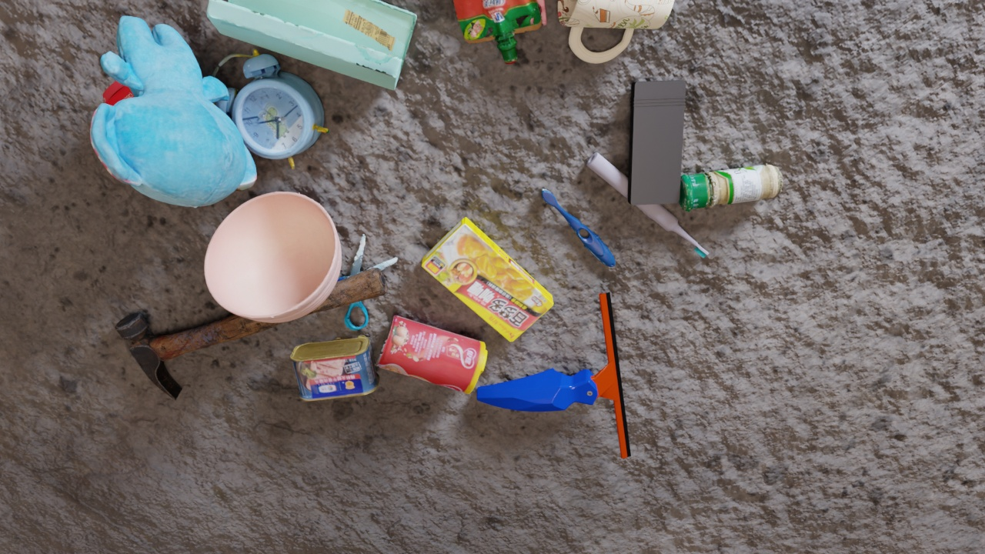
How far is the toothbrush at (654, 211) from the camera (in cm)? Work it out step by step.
Edges: (590, 156), (707, 255)
True size parallel to the image plane ≈ 17.7 cm
Apparent size = sqrt((707 - 590)^2 + (255 - 156)^2) = 153 px
Focal length ≈ 710 px
Distance from the camera = focal length * true size / apparent size = 710 * 17.7 / 153 = 82.1 cm
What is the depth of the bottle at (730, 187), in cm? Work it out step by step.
Edges: (680, 193), (781, 180)
True size parallel to the image plane ≈ 11.5 cm
Apparent size = sqrt((781 - 680)^2 + (193 - 180)^2) = 102 px
Distance from the camera = focal length * true size / apparent size = 710 * 11.5 / 102 = 80.0 cm
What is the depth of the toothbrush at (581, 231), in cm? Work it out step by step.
Edges: (541, 190), (615, 264)
True size parallel to the image plane ≈ 12.2 cm
Apparent size = sqrt((615 - 541)^2 + (264 - 190)^2) = 105 px
Distance from the camera = focal length * true size / apparent size = 710 * 12.2 / 105 = 82.5 cm
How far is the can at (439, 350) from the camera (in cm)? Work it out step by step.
Edges: (385, 340), (484, 370)
True size parallel to the image plane ≈ 12.5 cm
Apparent size = sqrt((484 - 385)^2 + (370 - 340)^2) = 103 px
Distance from the camera = focal length * true size / apparent size = 710 * 12.5 / 103 = 86.2 cm
